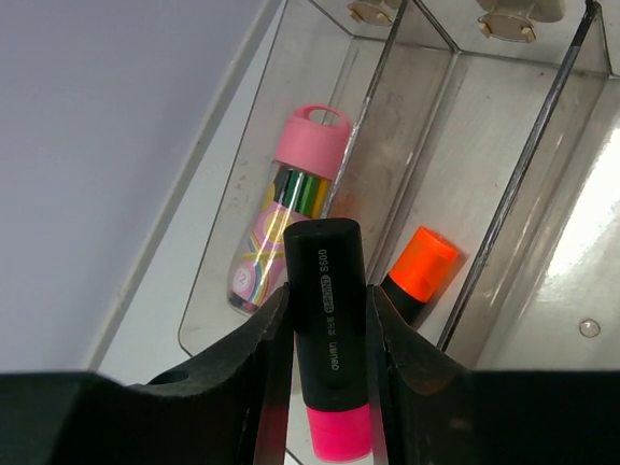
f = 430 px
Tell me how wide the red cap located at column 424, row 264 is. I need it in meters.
0.034m.
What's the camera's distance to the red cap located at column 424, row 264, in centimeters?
21.9cm.
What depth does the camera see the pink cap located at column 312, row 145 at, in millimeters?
245mm.
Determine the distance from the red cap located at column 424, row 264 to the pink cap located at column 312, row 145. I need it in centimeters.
9.3cm.
